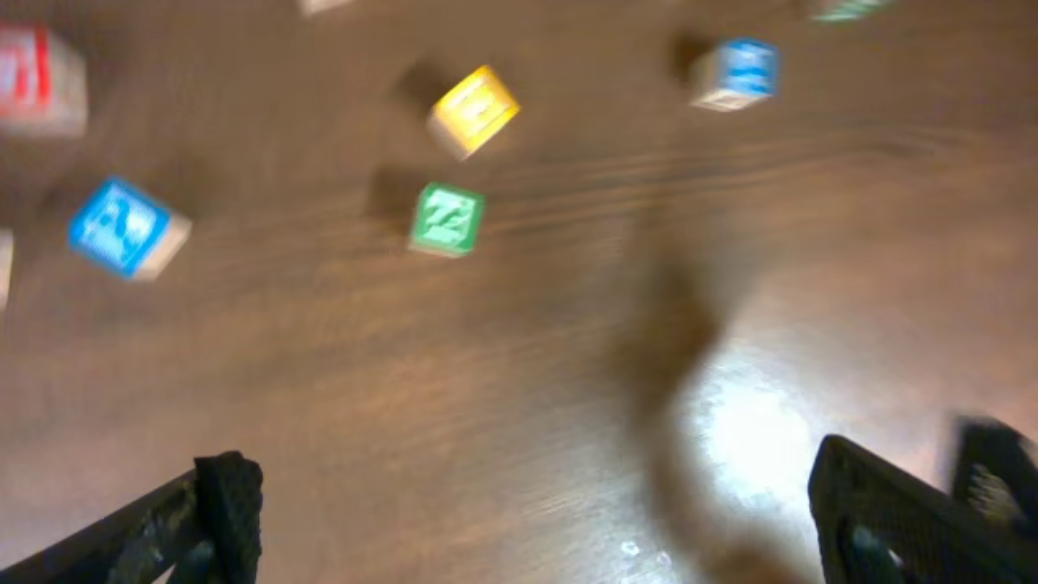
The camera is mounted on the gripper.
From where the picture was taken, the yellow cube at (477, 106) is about 30 cm away.
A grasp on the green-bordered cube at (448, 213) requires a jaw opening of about 4 cm.
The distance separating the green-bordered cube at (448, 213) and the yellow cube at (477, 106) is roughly 6 cm.
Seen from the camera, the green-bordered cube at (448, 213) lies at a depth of 29 cm.
